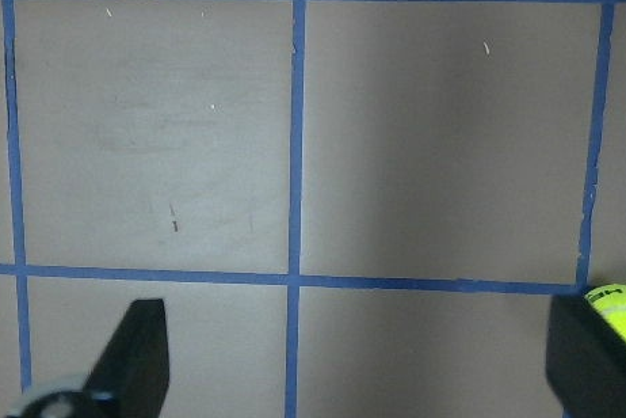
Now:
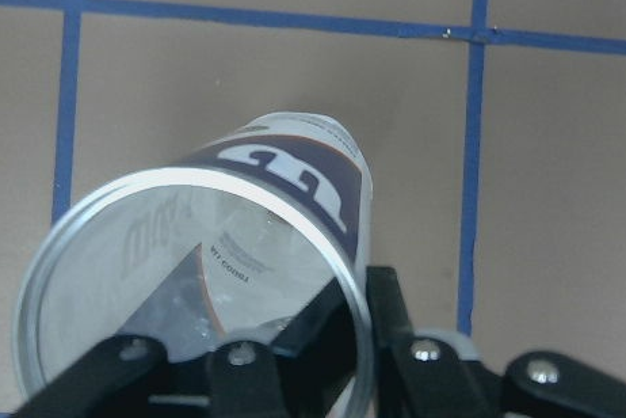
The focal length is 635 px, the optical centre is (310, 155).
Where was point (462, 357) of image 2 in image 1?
on the gripper
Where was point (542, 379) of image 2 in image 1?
on the gripper
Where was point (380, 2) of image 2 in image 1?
out of view
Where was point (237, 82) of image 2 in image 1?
out of view
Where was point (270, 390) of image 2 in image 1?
on the gripper
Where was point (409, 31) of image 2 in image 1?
out of view
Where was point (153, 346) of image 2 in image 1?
on the gripper
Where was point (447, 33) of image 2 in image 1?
out of view
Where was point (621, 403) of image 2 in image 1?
on the gripper
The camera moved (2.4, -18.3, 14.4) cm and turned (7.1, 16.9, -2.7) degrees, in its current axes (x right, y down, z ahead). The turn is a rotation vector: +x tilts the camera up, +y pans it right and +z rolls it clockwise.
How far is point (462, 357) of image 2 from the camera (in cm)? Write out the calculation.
In image 1: it moves with the camera, so can't triangulate
Depth by eye ≈ 11.5 cm
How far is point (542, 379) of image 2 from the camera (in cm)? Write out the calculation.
In image 1: it moves with the camera, so can't triangulate
Depth by eye ≈ 10.7 cm
